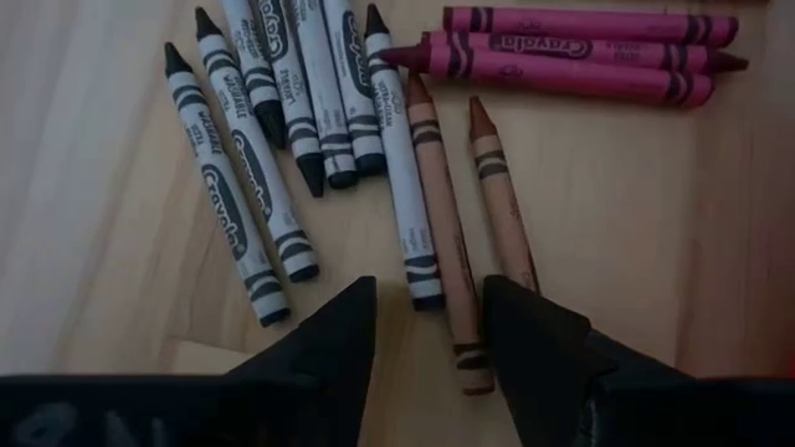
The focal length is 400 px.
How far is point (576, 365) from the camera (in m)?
0.063
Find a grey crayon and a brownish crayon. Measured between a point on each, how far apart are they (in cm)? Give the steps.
Grey crayon: pixel (263, 287), depth ≈ 10.7 cm
Brownish crayon: pixel (476, 376), depth ≈ 10.1 cm
Offset across the image ≈ 5.9 cm
Depth offset = 10.7 - 10.1 = 0.6 cm
Straight-line distance = sqrt(offset across the image^2 + depth offset^2) = sqrt(5.9^2 + 0.6^2) = 5.9 cm
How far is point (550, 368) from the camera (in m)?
0.071
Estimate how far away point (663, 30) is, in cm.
11.4
